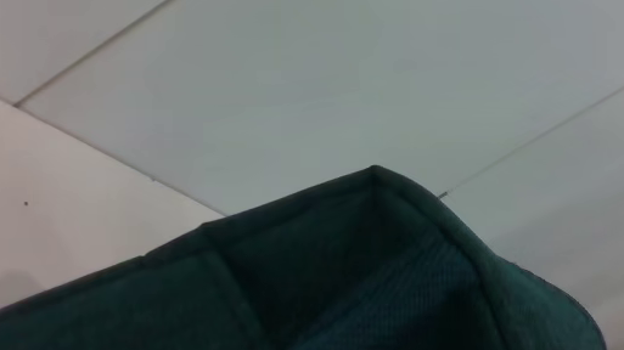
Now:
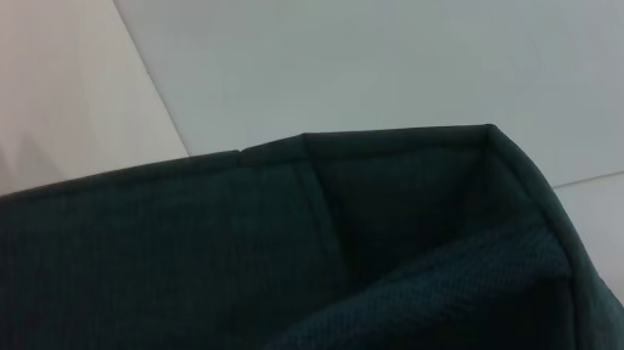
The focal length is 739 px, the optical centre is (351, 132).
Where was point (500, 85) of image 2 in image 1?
[495, 55]
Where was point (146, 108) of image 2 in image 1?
[162, 219]
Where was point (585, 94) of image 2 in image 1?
[589, 25]
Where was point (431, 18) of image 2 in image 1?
[393, 36]
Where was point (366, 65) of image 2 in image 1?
[350, 94]
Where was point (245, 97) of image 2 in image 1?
[251, 161]
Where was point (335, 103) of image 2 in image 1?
[338, 133]
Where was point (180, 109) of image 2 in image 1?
[199, 191]
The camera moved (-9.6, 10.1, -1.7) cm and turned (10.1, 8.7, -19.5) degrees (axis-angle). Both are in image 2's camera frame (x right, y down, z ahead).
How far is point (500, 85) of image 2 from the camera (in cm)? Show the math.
In image 1: (495, 55)
Lens distortion: small
Without the rotation = (495, 55) rotated by (-10.1, -8.7, 19.5) degrees = (378, 216)
Parallax in y = 216 - 85 = 131 px
Pixels from centre = 216 - 132 = 84 px
Depth = (focal length * move down - pixels from centre * move ahead) / parallax = (739 * 10.1 - 84 * (-1.7)) / 131 = (7463.9 - (-142.8)) / 131 = 7606.7 / 131 = 58.1 cm
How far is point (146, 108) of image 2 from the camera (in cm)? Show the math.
In image 1: (162, 219)
Lens distortion: small
Without the rotation = (162, 219) rotated by (-10.1, -8.7, 19.5) degrees = (-13, 266)
Parallax in x = -13 - 146 = -159 px
Pixels from centre = -13 - 351 = -364 px
Depth = (focal length * move right - pixels from centre * move ahead) / parallax = (739 * (-9.6) - (-364) * (-1.7)) / (-159) = (-7094.4 - 618.8) / (-159) = -7713.2 / (-159) = 48.5 cm
